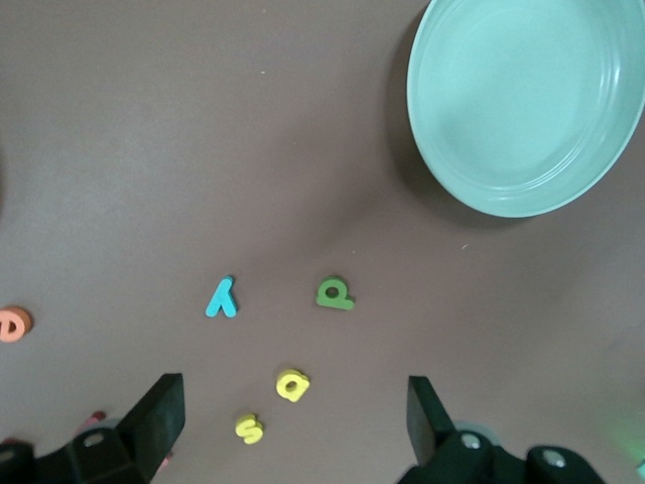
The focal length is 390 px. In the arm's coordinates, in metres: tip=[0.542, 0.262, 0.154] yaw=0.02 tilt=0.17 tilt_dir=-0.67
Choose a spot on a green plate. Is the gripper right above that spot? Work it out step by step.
Green plate: pixel (524, 101)
Going straight down, the gripper lands at: (283, 273)
Gap right in the image: about 0.198 m
Gap up in the image: about 0.134 m
Image right, in the arm's axes = (cos(yaw), sin(yaw)) = (cos(0.02), sin(0.02)) = (1.000, 0.020)
Image up, in the arm's axes = (-sin(yaw), cos(yaw)) = (-0.020, 1.000)
Move = gap right * image right + gap up * image up = 0.198 * (1.000, 0.020) + 0.134 * (-0.020, 1.000) = (0.195, 0.138) m
Target = tip + move = (0.542, 0.262) + (0.195, 0.138) = (0.737, 0.400) m
Distance to move = sqrt(0.195^2 + 0.138^2) = 0.239 m
Lined up (within 0.02 m)? 0.239 >= 0.02, so no
